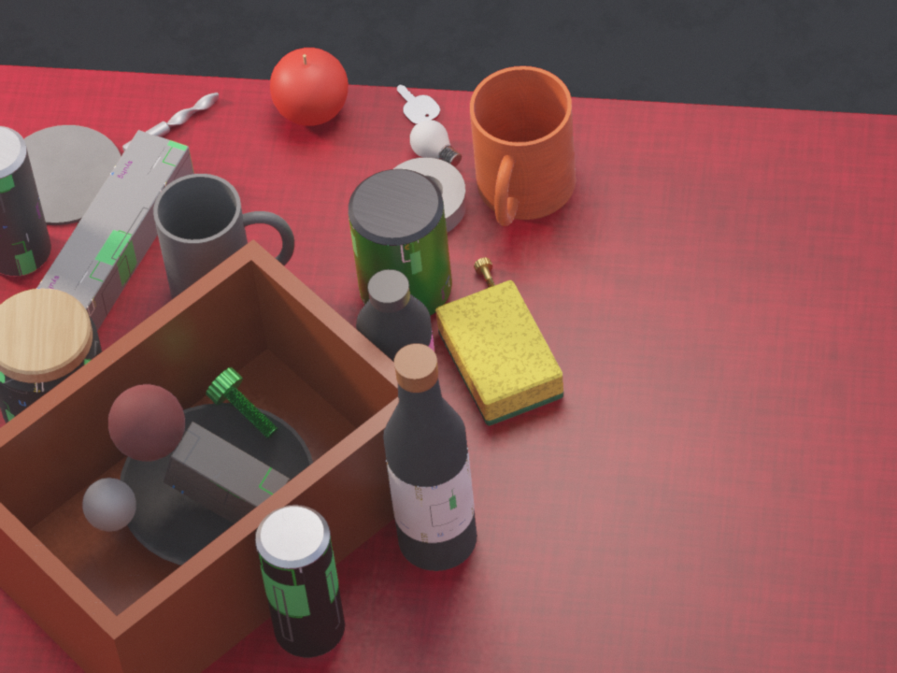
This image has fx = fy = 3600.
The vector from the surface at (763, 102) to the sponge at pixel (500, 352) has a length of 1.35 m.
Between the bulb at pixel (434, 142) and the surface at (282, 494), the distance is 0.42 m.
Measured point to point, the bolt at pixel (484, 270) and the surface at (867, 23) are 1.38 m apart.
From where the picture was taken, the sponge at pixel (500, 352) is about 2.77 m away.
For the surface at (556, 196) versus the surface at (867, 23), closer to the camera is the surface at (556, 196).
